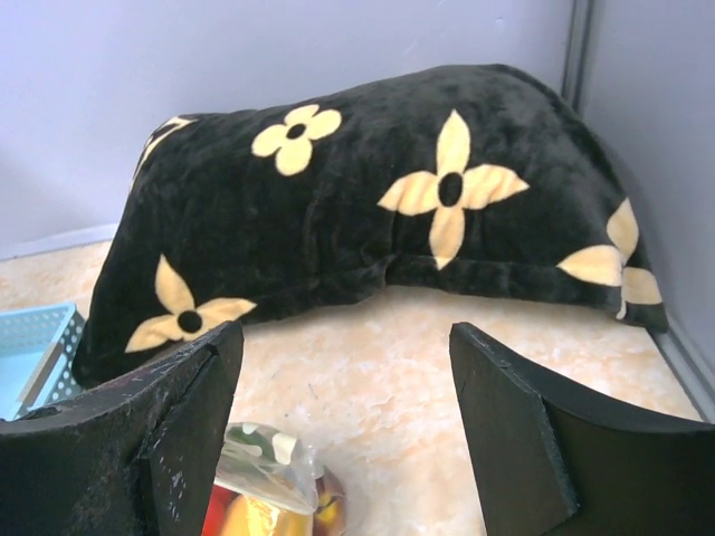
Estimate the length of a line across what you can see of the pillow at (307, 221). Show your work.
True span ≈ 58.2 cm
Edges: (113, 240), (625, 192)
Apparent span = √((625 - 113)² + (240 - 192)²) = 514 px
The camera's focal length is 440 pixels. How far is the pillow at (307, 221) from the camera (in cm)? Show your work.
Distance = focal length · true span / apparent span = 440 · 58.2 / 514 = 49.8 cm
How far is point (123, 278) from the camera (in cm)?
49.6
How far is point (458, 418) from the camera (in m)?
0.444
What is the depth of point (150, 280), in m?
0.497
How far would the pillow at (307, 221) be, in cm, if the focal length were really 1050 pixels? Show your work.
Distance = focal length · true span / apparent span = 1050 · 58.2 / 514 = 118.9 cm
